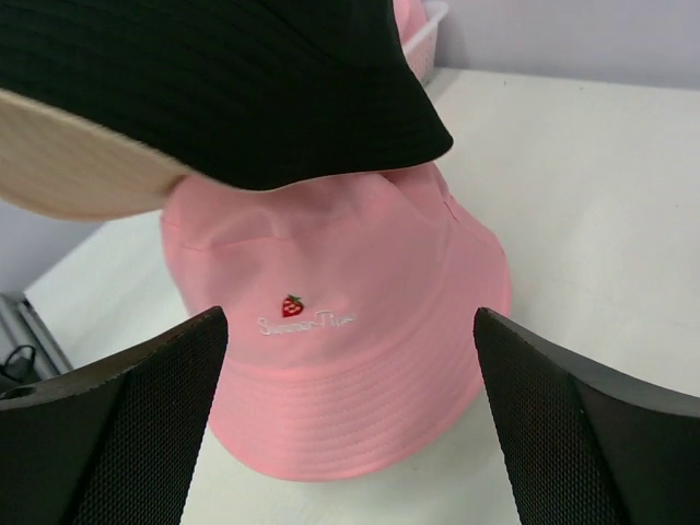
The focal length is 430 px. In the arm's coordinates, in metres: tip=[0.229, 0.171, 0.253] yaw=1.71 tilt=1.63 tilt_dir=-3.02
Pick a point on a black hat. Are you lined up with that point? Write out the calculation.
Black hat: pixel (219, 77)
Going straight down, the gripper lands at: (451, 494)
Gap right in the picture ≈ -0.024 m
Gap up in the picture ≈ 0.056 m
Picture right, in the arm's axes = (cos(yaw), sin(yaw)) = (cos(1.71), sin(1.71)) = (-0.139, 0.990)
Picture up, in the arm's axes = (-sin(yaw), cos(yaw)) = (-0.990, -0.139)
Move = gap right × picture right + gap up × picture up = -0.024 × (-0.139, 0.990) + 0.056 × (-0.990, -0.139) = (-0.052, -0.032) m
Target = tip + move = (0.229, 0.171) + (-0.052, -0.032) = (0.177, 0.139) m
Distance to move = √((-0.052)² + (-0.032)²) = 0.061 m
Lined up (within 0.02 m)? 0.061 ≥ 0.02, so no
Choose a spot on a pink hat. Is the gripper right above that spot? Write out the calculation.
Pink hat: pixel (361, 273)
Going straight down, the gripper lands at: (451, 494)
Gap right in the picture ≈ -0.013 m
Gap up in the picture ≈ 0.068 m
Picture right, in the arm's axes = (cos(yaw), sin(yaw)) = (cos(1.71), sin(1.71)) = (-0.139, 0.990)
Picture up, in the arm's axes = (-sin(yaw), cos(yaw)) = (-0.990, -0.139)
Move = gap right × picture right + gap up × picture up = -0.013 × (-0.139, 0.990) + 0.068 × (-0.990, -0.139) = (-0.066, -0.022) m
Target = tip + move = (0.229, 0.171) + (-0.066, -0.022) = (0.163, 0.149) m
Distance to move = √((-0.066)² + (-0.022)²) = 0.070 m
Lined up (within 0.02 m)? 0.070 ≥ 0.02, so no
